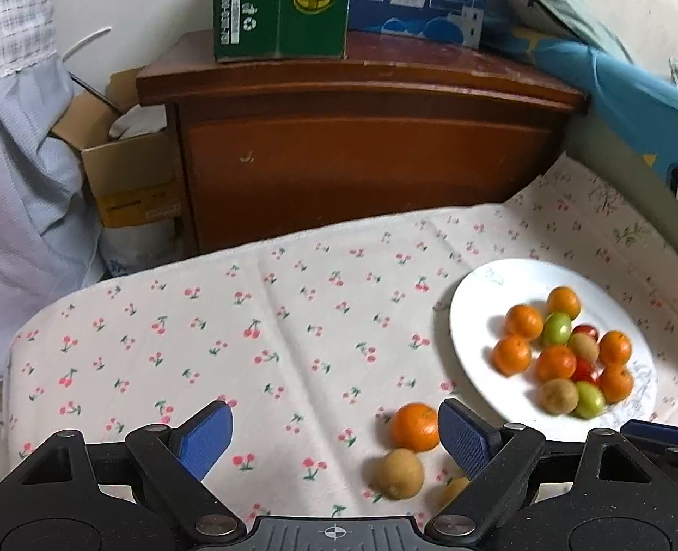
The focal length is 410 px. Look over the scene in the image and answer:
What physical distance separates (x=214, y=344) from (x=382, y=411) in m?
0.132

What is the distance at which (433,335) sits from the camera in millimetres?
315

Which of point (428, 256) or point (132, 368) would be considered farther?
point (428, 256)

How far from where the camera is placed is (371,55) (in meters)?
0.355

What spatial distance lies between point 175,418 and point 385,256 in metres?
0.234

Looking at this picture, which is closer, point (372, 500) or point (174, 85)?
point (372, 500)

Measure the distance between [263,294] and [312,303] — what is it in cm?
4.2

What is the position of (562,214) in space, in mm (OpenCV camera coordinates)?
(261, -76, 423)

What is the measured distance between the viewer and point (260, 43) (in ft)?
0.998

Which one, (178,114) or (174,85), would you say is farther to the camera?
(178,114)

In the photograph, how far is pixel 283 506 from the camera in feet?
0.680

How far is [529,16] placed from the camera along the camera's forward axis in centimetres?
44.5

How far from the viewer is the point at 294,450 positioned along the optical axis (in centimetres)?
23.5

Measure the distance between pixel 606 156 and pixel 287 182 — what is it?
0.370m

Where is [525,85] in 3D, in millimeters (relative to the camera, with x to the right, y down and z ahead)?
(199, -208, 370)

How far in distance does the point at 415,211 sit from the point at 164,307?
0.276 m

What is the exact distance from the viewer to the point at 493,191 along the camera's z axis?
479 millimetres

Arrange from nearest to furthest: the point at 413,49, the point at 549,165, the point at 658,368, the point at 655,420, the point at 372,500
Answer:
the point at 372,500
the point at 655,420
the point at 658,368
the point at 413,49
the point at 549,165

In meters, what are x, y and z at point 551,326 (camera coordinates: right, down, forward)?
(0.174, 0.039, 0.298)

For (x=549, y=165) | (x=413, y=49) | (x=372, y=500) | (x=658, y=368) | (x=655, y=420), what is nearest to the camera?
(x=372, y=500)

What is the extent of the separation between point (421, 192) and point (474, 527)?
0.433m

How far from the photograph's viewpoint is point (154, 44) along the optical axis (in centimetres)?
60.8

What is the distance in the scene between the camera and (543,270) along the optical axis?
0.371 m
